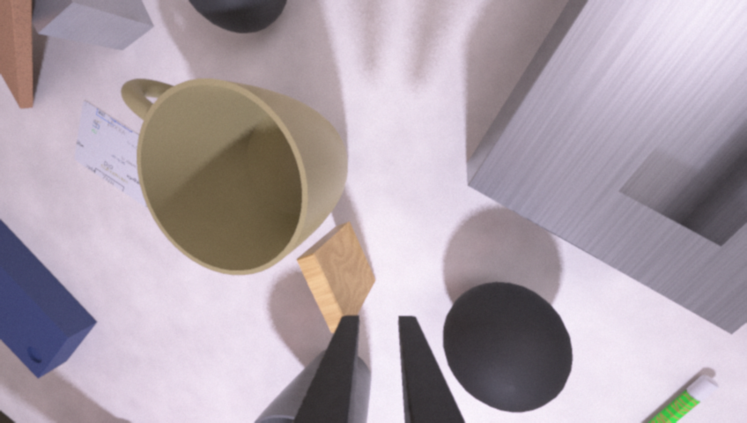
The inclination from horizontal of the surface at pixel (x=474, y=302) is 77°.
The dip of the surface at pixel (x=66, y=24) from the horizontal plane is 90°.
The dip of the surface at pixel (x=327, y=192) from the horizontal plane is 88°.
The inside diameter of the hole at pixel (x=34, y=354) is 2.0 centimetres.
